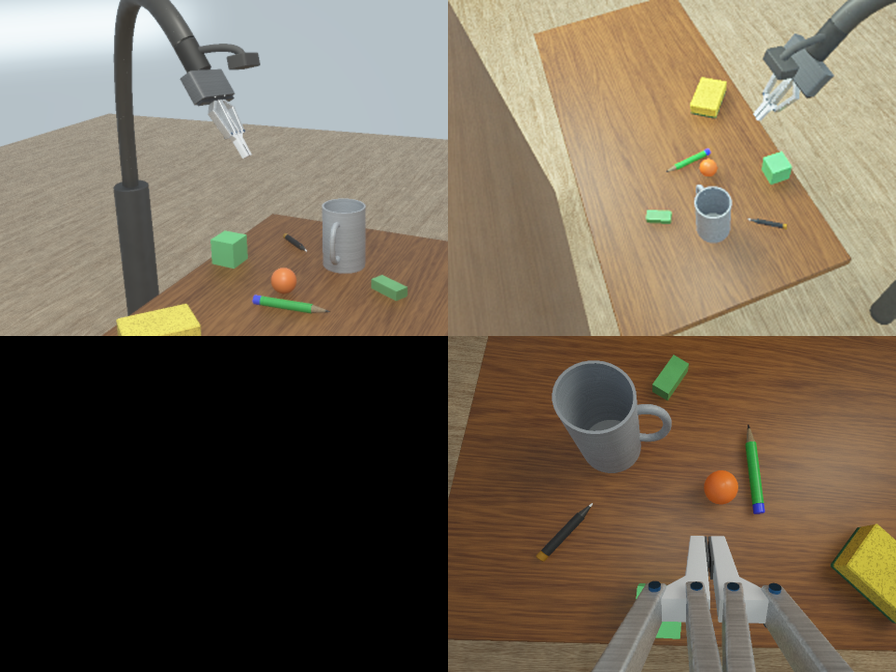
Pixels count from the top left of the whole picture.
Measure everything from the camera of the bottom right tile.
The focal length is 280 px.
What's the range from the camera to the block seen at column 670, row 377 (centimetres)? 38.9cm.
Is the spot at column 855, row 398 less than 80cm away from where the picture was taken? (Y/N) Y
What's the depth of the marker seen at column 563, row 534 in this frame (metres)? Estimated at 0.342m.
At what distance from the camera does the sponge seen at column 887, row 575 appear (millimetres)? That's 332mm.
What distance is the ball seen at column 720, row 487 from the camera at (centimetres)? Estimated at 33.5cm.
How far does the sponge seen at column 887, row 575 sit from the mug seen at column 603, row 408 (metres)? Looks like 0.402m.
